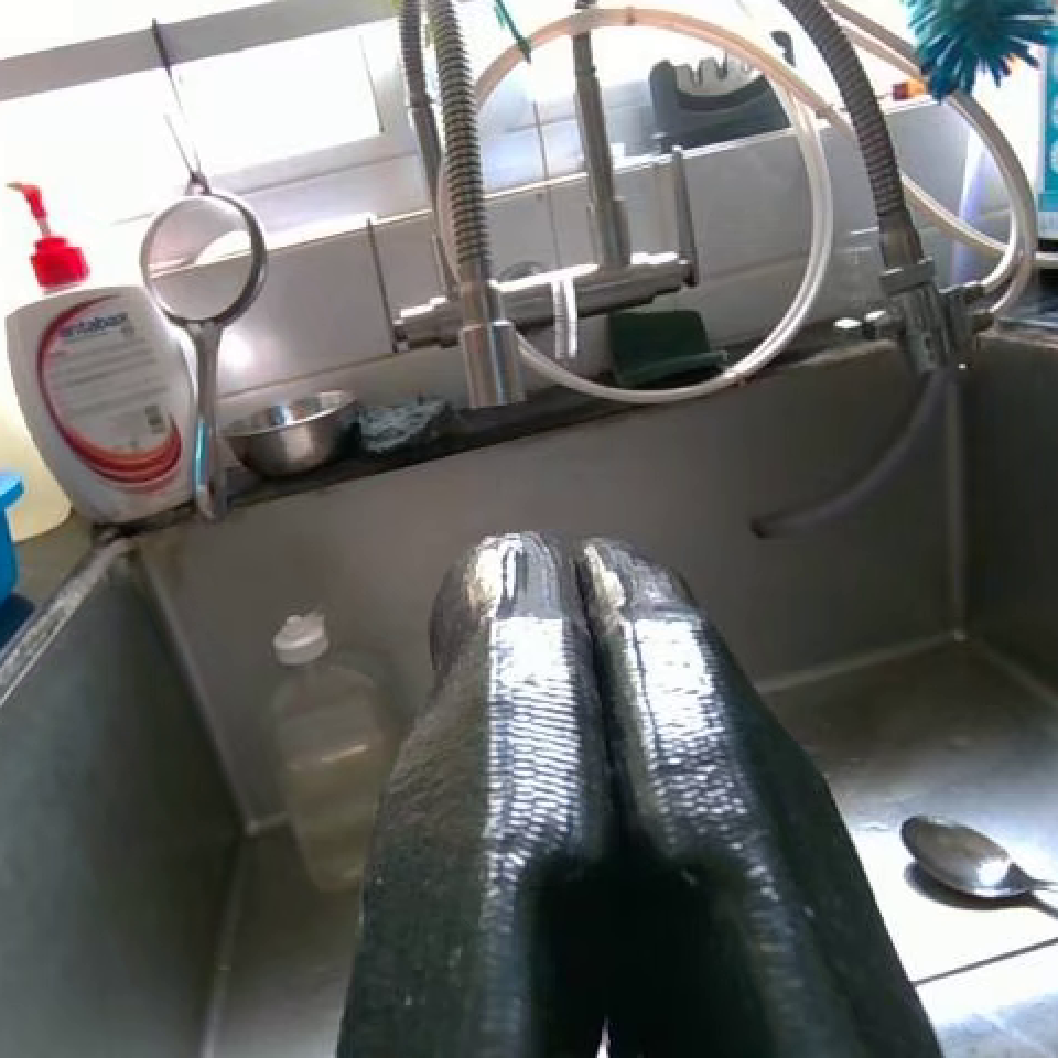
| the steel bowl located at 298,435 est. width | 0.075 metres |
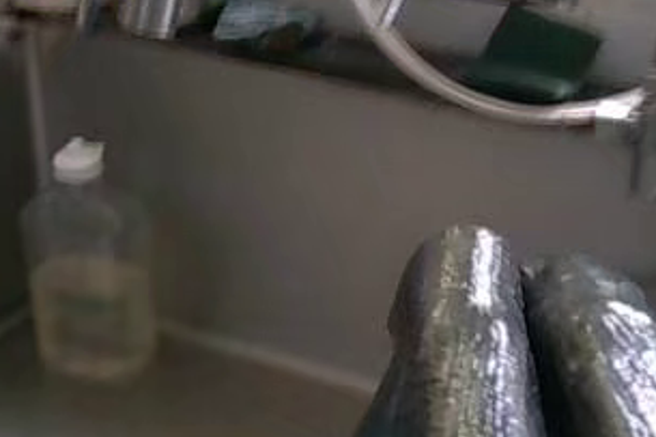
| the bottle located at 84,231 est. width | 0.079 metres |
